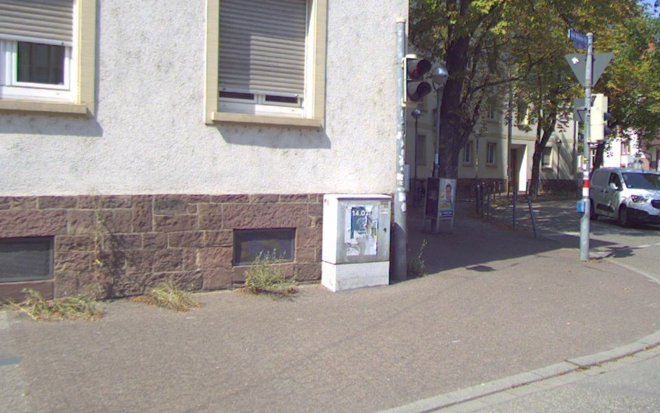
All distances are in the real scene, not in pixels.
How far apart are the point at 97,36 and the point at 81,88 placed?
53cm

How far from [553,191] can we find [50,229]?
36519 mm

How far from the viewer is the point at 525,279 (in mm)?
8445

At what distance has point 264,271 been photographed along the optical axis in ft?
22.5

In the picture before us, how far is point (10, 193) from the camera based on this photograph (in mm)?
5730

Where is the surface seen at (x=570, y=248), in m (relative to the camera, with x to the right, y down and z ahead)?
(5.00, 0.83, 12.89)

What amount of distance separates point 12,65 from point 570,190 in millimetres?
38974

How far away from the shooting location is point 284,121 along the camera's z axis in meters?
7.21

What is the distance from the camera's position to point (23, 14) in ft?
19.1

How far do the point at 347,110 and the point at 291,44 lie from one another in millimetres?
1052

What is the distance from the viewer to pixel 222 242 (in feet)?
22.5

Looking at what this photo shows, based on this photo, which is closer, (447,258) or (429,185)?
(447,258)

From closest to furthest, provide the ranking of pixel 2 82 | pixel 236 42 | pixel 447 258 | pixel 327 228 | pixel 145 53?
pixel 2 82 < pixel 145 53 < pixel 236 42 < pixel 327 228 < pixel 447 258

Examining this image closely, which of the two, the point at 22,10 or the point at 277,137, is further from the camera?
the point at 277,137

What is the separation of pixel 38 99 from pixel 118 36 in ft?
3.28

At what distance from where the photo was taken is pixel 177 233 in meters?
6.58

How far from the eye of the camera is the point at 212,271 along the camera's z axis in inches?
268

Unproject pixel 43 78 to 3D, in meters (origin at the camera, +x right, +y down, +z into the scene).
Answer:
(-2.96, -1.28, 6.26)

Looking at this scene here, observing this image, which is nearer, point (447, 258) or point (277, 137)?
point (277, 137)

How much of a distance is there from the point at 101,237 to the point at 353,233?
2.83 m

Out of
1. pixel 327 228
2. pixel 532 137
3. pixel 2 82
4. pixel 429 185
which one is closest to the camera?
pixel 2 82

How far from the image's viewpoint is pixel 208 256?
679 cm

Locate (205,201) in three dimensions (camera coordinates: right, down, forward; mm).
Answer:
(-1370, -60, 6744)
